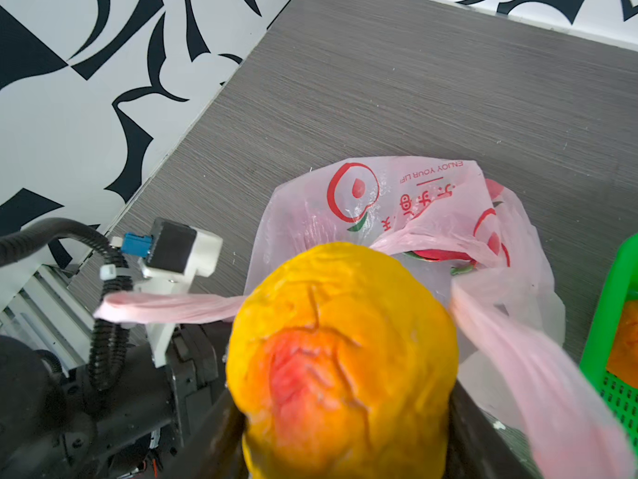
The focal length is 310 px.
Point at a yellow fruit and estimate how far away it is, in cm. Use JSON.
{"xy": [343, 348], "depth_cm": 7.1}
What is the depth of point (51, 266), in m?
0.51
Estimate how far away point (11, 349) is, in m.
0.16
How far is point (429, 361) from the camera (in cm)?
7.5
